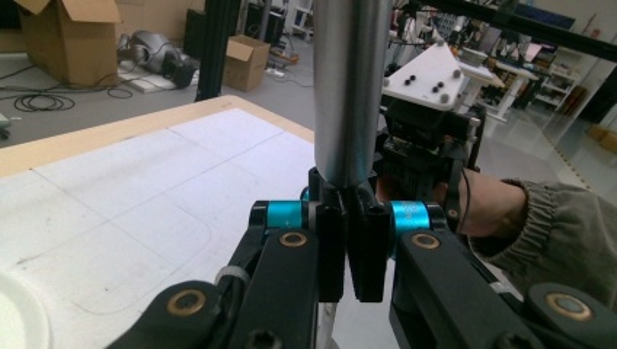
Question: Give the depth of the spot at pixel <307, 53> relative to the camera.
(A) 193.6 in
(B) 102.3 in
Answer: (A)

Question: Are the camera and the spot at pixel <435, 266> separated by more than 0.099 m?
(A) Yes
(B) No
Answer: (B)

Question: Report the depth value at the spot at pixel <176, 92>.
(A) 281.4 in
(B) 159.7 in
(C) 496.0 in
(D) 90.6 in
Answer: (D)

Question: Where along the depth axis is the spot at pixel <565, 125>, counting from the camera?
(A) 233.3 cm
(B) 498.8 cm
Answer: (B)

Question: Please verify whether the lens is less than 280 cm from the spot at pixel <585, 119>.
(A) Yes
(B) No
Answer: (B)

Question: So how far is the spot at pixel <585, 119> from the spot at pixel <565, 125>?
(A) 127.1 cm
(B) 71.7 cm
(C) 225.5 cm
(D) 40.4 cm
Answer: (D)

